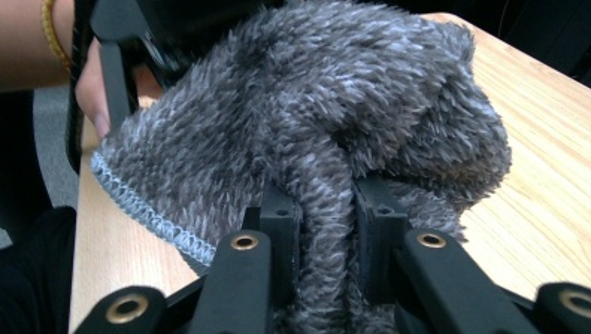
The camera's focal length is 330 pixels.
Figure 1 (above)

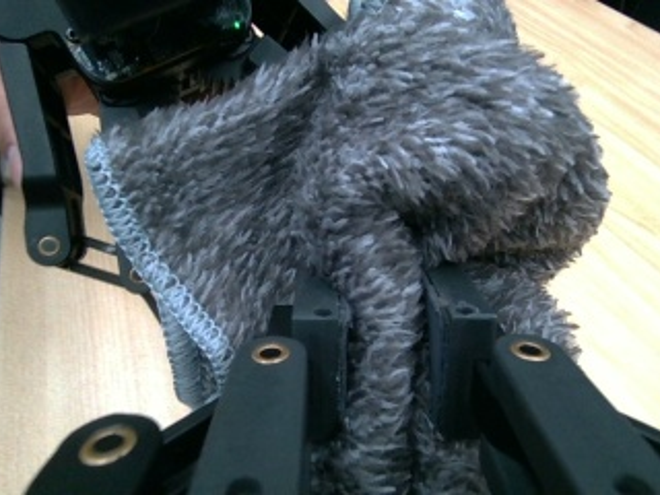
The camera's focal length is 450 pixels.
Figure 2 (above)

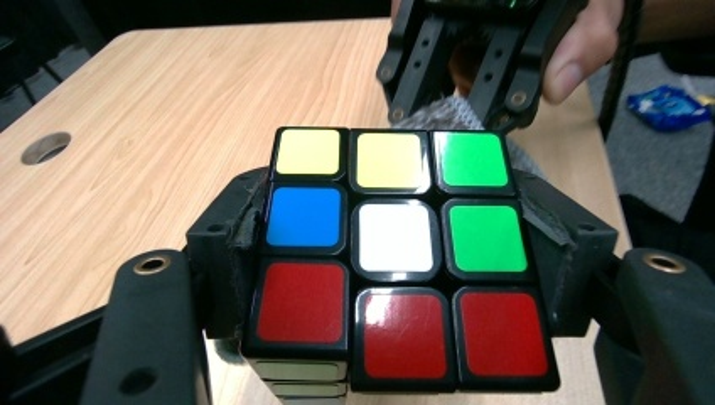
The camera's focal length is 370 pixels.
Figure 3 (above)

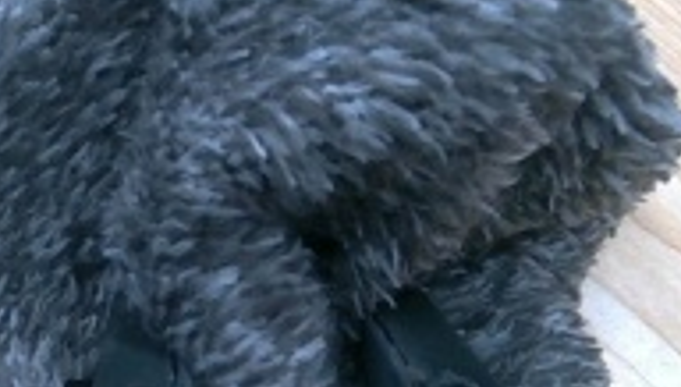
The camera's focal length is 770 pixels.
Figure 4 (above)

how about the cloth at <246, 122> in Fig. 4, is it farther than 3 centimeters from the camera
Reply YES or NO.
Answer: YES.
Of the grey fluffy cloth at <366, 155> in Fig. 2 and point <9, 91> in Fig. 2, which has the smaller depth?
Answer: The grey fluffy cloth at <366, 155> in Fig. 2.
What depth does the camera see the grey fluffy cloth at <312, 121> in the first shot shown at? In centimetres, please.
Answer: 8.2 centimeters.
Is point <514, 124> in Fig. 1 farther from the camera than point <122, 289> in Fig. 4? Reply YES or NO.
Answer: YES.
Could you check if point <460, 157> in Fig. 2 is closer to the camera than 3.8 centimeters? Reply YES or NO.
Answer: NO.
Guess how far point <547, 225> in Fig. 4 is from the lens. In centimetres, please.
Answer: 9.8 centimeters.
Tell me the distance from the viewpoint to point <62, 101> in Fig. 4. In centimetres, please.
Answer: 8.0 centimeters.
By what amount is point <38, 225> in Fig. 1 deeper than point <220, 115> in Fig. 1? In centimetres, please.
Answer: 22.3 centimeters.
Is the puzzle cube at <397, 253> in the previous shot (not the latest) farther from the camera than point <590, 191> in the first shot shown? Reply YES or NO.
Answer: NO.
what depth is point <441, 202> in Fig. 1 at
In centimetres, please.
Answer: 9.7 centimeters.
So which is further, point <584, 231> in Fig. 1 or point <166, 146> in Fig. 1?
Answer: Point <584, 231> in Fig. 1.
